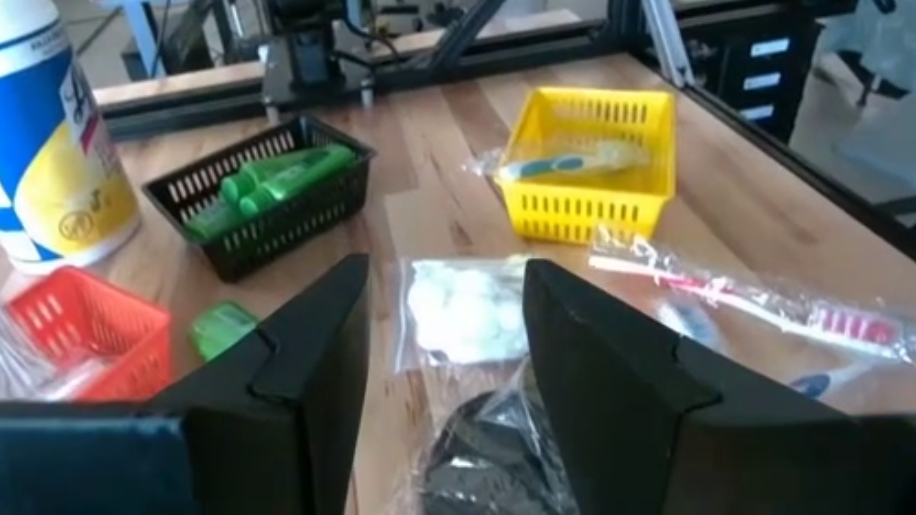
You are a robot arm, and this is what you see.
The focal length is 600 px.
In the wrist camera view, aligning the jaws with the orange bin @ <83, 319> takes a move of 21 cm to the left and 16 cm down.
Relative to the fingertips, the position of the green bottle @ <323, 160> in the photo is higher.
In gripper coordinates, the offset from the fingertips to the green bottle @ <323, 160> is 7 cm to the left, 8 cm down and 34 cm forward.
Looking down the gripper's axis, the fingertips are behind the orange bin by 24 cm.
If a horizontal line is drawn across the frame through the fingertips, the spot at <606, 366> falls below it.
